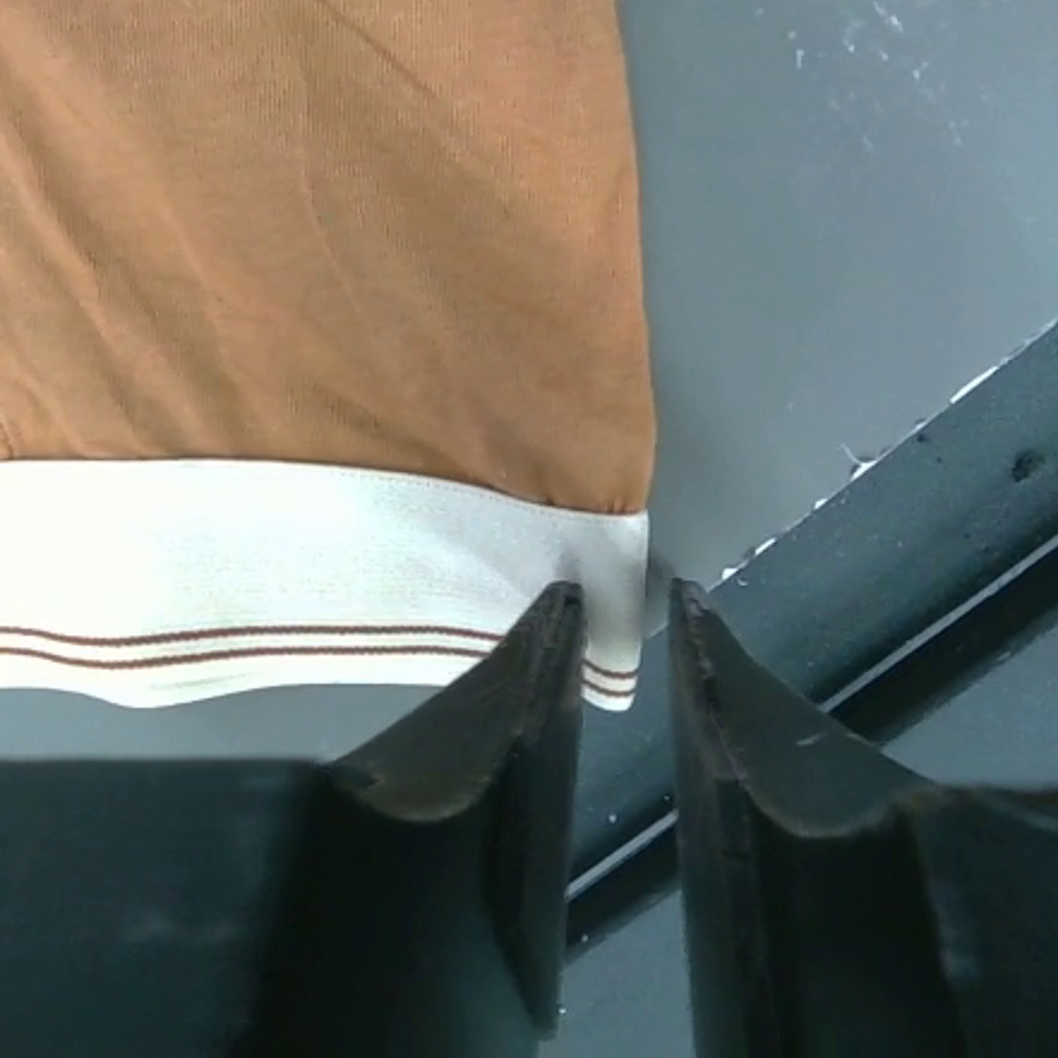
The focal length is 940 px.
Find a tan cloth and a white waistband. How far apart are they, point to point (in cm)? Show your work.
Tan cloth: at (207, 181), depth ≈ 13.2 cm
White waistband: at (133, 584), depth ≈ 14.8 cm
Difference across the image ≈ 6.2 cm
Depth difference = 14.8 - 13.2 = 1.6 cm
Distance = sqrt(difference across the image^2 + depth difference^2) = sqrt(6.2^2 + 1.6^2) = 6.4 cm
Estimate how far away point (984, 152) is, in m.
0.134
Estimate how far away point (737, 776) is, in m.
0.074
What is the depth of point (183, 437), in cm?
14.4
